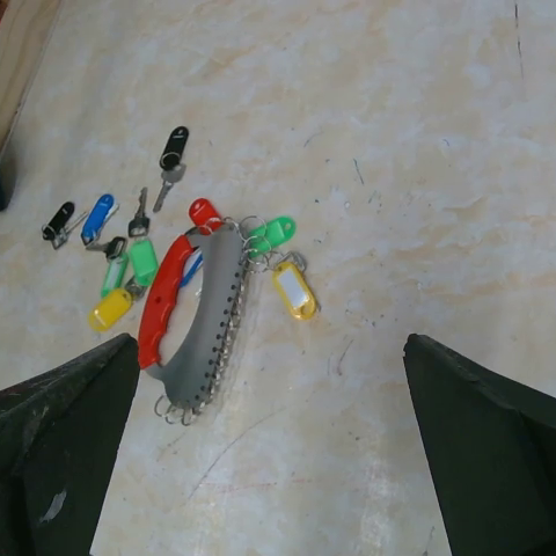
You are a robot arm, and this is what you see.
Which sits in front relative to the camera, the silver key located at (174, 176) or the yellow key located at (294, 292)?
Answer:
The yellow key.
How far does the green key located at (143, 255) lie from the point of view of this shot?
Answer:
About 41.3 centimeters.
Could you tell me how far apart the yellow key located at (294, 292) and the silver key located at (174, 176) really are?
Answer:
About 17.9 centimeters.
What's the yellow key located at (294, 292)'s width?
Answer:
About 2.2 centimeters.
